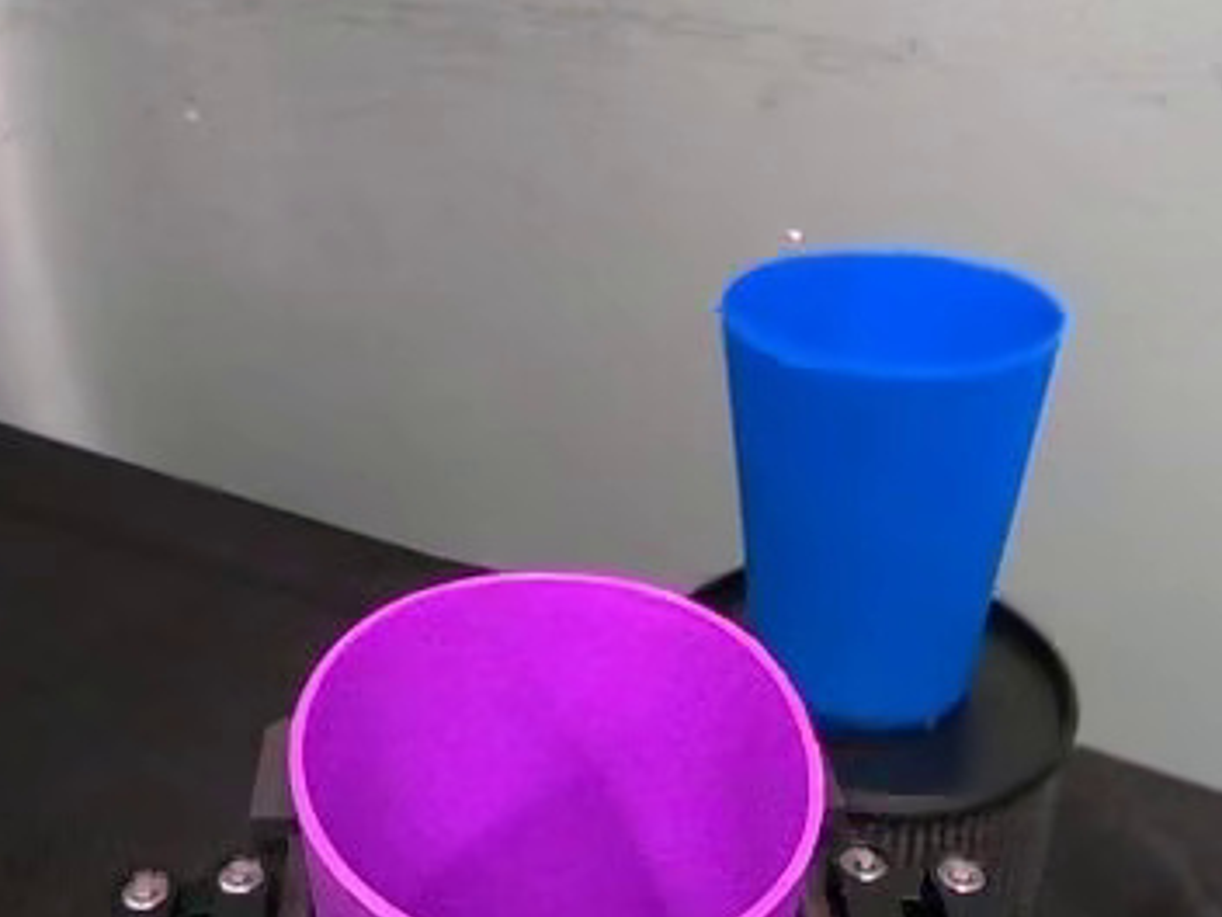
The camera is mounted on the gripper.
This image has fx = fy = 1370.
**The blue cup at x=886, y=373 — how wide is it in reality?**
About 5.0 cm across.

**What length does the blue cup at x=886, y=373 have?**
I make the blue cup at x=886, y=373 about 9.6 cm.

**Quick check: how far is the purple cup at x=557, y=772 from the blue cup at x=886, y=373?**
Estimated: 11.1 cm.

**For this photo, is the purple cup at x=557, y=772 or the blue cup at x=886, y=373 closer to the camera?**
The closer one is the purple cup.

